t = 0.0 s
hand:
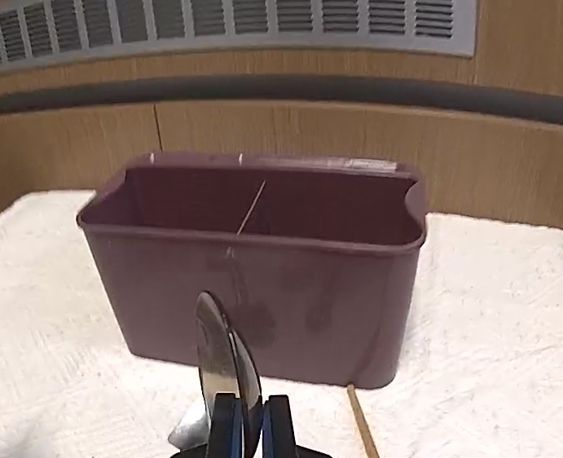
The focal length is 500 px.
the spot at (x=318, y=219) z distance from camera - 31 cm
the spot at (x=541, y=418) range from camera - 25 cm
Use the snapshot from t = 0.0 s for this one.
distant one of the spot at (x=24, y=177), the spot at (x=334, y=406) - The spot at (x=24, y=177)
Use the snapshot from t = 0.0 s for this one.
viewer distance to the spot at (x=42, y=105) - 50 cm
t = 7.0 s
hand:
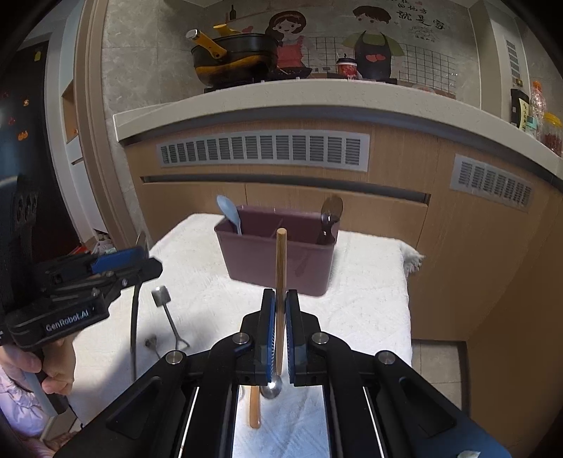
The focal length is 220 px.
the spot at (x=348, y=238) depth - 47 cm
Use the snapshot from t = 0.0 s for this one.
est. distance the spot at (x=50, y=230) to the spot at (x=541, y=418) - 44 cm
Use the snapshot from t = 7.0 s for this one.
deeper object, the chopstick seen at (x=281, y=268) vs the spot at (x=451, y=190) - The spot at (x=451, y=190)
